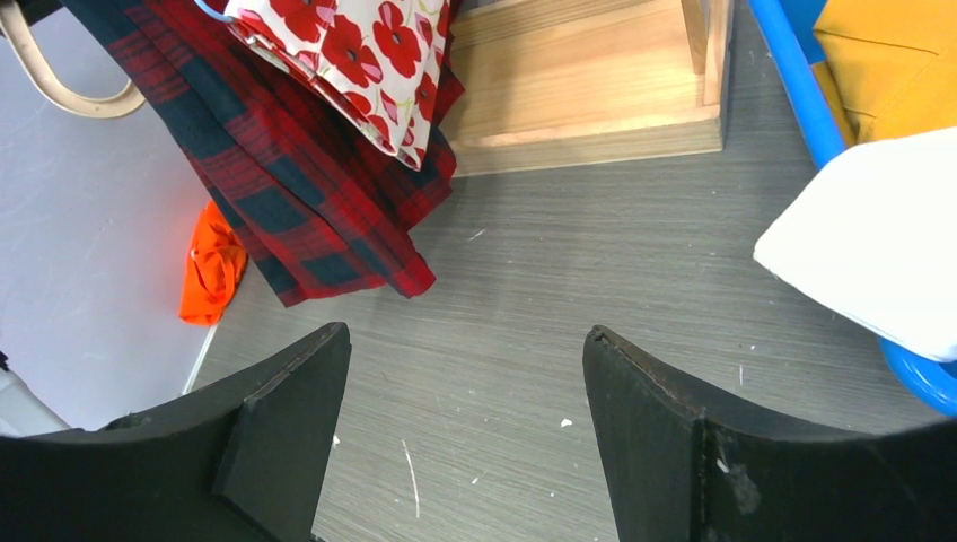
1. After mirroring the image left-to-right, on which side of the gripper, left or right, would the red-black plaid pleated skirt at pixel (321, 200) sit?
Right
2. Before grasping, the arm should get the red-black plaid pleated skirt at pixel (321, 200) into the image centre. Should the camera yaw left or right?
Left
